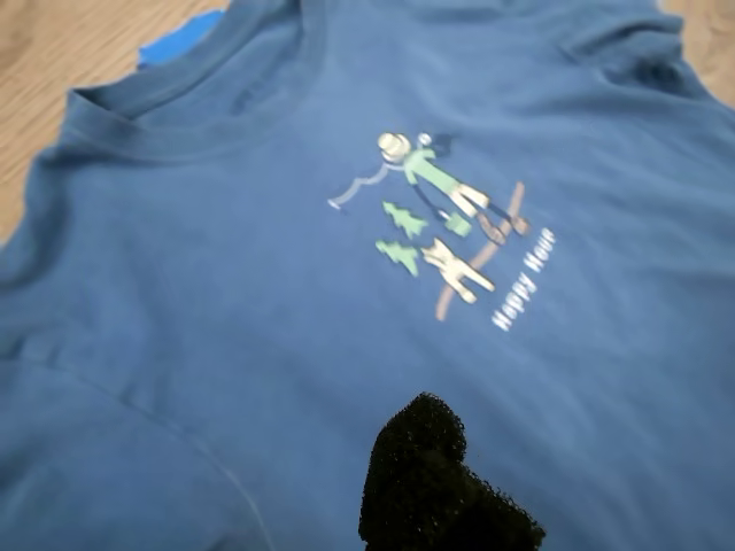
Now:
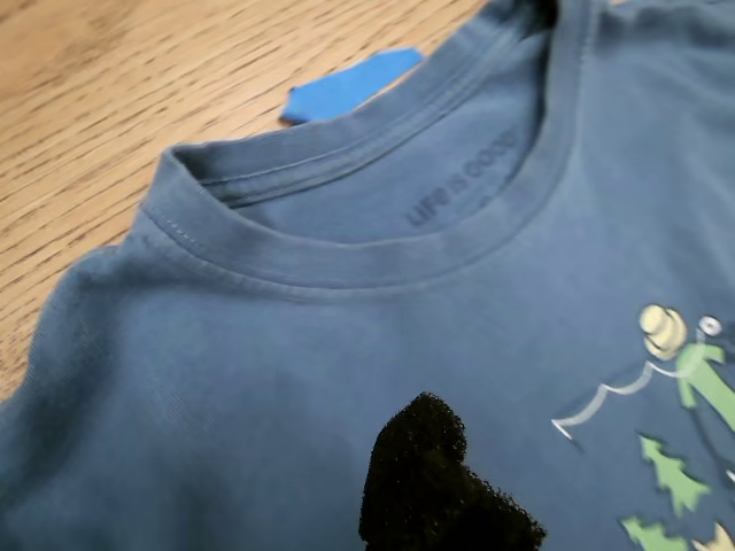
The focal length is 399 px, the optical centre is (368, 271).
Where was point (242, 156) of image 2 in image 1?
[116, 91]
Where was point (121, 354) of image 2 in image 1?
[71, 200]
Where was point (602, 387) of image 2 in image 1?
[356, 180]
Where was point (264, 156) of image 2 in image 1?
[130, 89]
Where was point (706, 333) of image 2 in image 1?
[423, 143]
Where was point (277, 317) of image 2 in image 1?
[156, 173]
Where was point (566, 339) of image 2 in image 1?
[334, 159]
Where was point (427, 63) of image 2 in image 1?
[225, 17]
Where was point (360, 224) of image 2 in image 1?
[197, 118]
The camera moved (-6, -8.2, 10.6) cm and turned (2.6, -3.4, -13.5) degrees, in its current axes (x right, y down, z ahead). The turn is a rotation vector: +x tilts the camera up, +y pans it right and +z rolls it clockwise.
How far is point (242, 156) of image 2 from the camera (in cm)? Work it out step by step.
Same point in image 1: (116, 91)
Lens distortion: small
With the camera's turn undone = (116, 91) rotated by (-2.6, 3.4, 13.5) degrees = (196, 69)
Parallax in y = 69 − 156 = -87 px
Pixels from centre = 69 − 271 = -202 px
Depth = (focal length × move down − pixels from centre × move ahead) / parallax = (399 × (-8.2) − (-202) × 10.6) / (-87) = (-3271.8 − (-2141.2)) / (-87) = -1130.6 / (-87) = 13.0 cm
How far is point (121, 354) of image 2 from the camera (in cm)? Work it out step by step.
Same point in image 1: (71, 200)
Lens distortion: small
With the camera's turn undone = (71, 200) rotated by (-2.6, 3.4, 13.5) degrees = (130, 160)
Parallax in y = 160 − 354 = -194 px
Pixels from centre = 160 − 271 = -111 px
Depth = (focal length × move down − pixels from centre × move ahead) / parallax = (399 × (-8.2) − (-111) × 10.6) / (-194) = (-3271.8 − (-1176.6)) / (-194) = -2095.2 / (-194) = 10.8 cm
